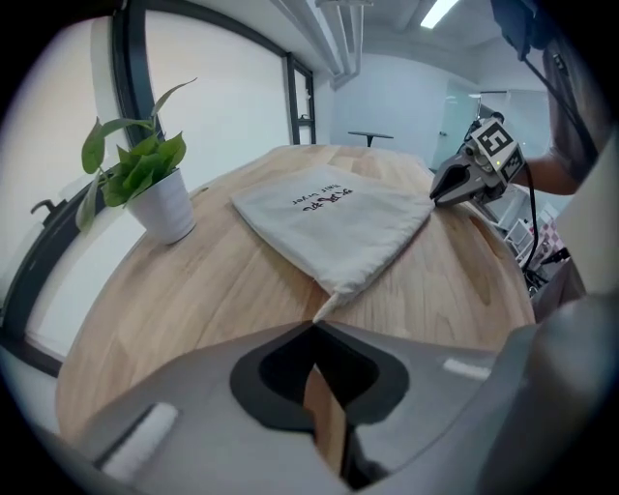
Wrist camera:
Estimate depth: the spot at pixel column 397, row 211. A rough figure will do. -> 202 mm
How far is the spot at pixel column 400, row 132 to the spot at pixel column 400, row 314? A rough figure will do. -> 3340 mm
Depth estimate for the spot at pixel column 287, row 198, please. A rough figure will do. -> 227 mm
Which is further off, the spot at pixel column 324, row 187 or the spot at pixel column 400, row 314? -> the spot at pixel column 324, row 187
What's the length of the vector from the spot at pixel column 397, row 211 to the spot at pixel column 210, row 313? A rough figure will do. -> 275 mm
